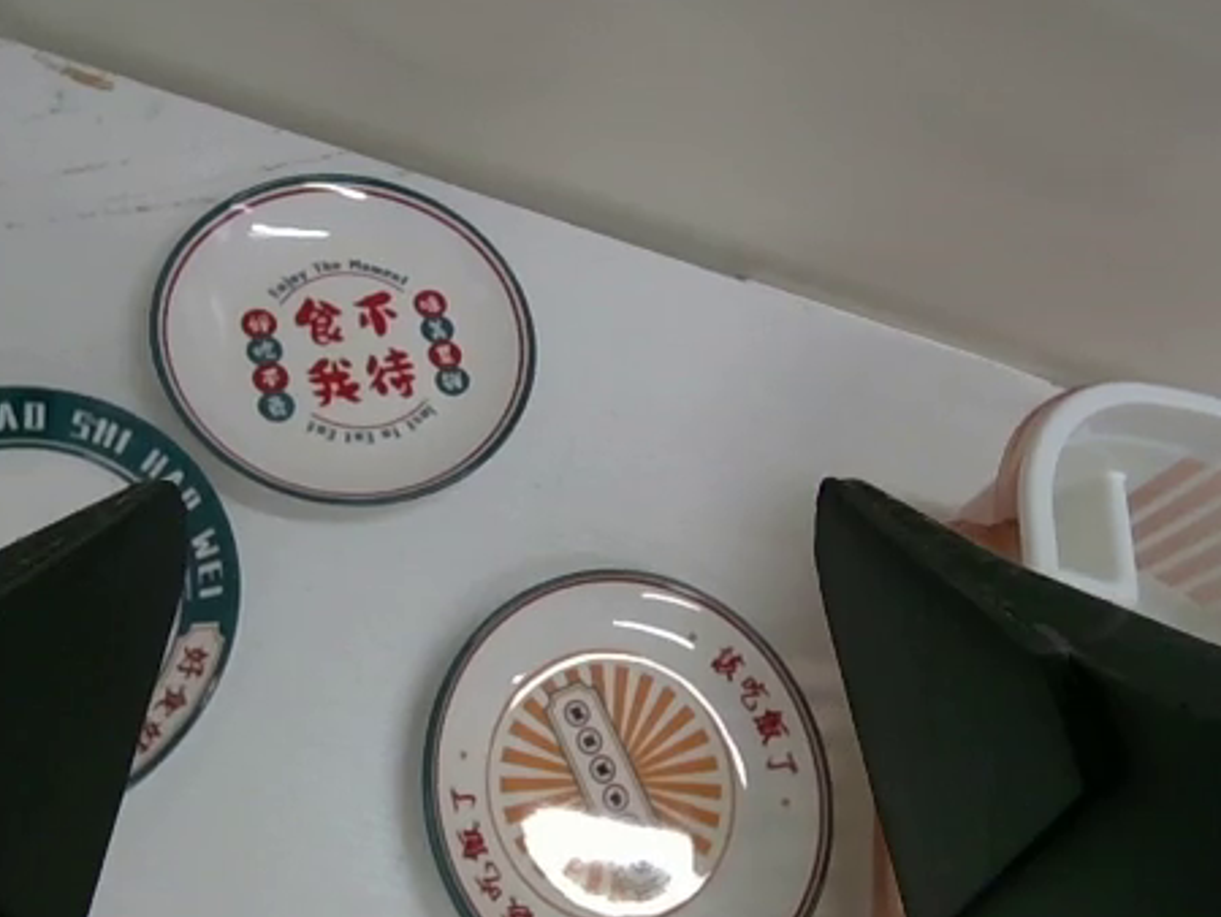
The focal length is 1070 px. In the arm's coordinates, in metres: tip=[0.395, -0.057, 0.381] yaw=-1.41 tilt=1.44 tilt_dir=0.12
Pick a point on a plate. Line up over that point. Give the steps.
Plate: pixel (625, 763)
Spot straight below the gripper: (279, 852)
Offset right in the image ≈ 0.157 m
Offset up in the image ≈ 0.044 m
Image right, in the arm's axes = (cos(yaw), sin(yaw)) = (cos(-1.41), sin(-1.41)) = (0.160, -0.987)
Image up, in the arm's axes = (-sin(yaw), cos(yaw)) = (0.987, 0.160)
Move = offset right × image right + offset up × image up = 0.157 × (0.160, -0.987) + 0.044 × (0.987, 0.160) = (0.069, -0.148) m
Goal = tip + move = (0.395, -0.057) + (0.069, -0.148) = (0.464, -0.205) m
Distance to move = √(0.069² + (-0.148)²) = 0.163 m
Lined up to begin with (within 0.02 m)? 0.163 ≥ 0.02, so no
